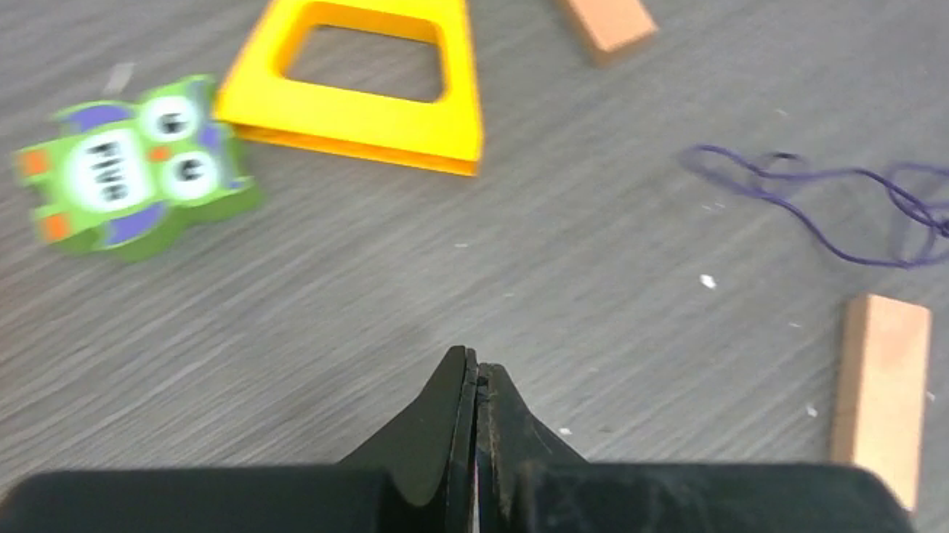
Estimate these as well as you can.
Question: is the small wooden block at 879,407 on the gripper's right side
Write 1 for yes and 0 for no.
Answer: 1

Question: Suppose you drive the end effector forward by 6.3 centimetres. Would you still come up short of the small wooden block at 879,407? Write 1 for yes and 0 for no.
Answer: 0

